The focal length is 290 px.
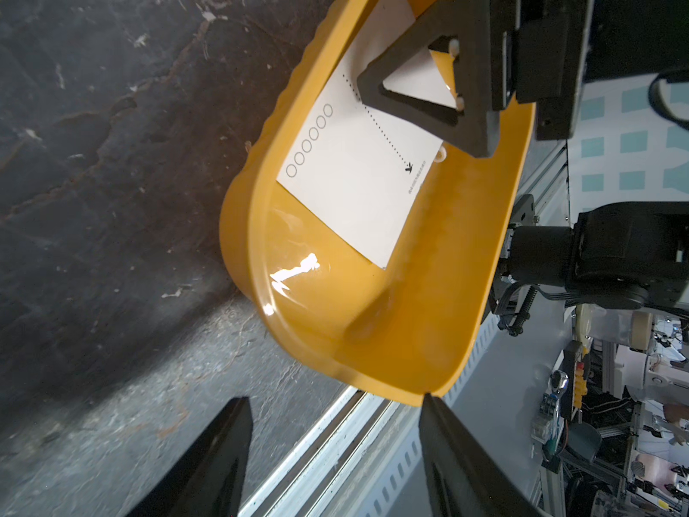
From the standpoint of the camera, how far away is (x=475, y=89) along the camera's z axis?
12.4cm

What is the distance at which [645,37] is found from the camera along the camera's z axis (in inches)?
4.39

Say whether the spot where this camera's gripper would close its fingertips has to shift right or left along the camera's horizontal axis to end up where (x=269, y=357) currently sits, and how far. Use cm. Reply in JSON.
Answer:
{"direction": "left", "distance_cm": 3.8}

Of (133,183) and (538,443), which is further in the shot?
(538,443)

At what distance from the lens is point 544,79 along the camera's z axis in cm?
11.5

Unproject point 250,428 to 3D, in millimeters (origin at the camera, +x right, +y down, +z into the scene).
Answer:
(-32, 54, 100)

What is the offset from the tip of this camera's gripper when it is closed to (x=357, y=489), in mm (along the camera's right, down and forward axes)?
(13, 115, 126)

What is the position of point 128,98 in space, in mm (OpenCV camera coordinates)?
(-83, -57, 106)

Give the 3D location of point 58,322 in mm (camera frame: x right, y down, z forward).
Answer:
(-102, 21, 99)

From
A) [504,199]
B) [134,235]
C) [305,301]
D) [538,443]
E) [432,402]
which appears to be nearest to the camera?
[432,402]

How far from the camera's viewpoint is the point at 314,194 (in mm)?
164

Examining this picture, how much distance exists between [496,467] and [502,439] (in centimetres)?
43.9

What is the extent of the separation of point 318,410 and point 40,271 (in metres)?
0.16

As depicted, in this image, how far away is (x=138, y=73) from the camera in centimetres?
10.7

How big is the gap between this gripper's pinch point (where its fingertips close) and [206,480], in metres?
0.04

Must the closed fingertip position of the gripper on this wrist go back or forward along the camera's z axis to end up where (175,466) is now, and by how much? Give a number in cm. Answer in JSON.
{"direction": "back", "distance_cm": 3.1}

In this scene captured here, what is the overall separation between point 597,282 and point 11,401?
0.40 meters

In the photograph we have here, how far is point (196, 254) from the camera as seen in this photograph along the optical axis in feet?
0.42

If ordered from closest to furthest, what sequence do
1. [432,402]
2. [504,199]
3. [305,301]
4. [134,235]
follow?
1. [432,402]
2. [134,235]
3. [305,301]
4. [504,199]

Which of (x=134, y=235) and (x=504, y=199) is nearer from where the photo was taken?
(x=134, y=235)

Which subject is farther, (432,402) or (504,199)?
(504,199)

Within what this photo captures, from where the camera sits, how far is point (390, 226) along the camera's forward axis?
20.8cm

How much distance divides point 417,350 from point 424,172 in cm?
12.3

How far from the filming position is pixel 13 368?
3.65 inches

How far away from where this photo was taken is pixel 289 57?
14.9cm

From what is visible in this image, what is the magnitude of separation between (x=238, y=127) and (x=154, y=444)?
139 mm

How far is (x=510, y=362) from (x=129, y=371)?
1.459 ft
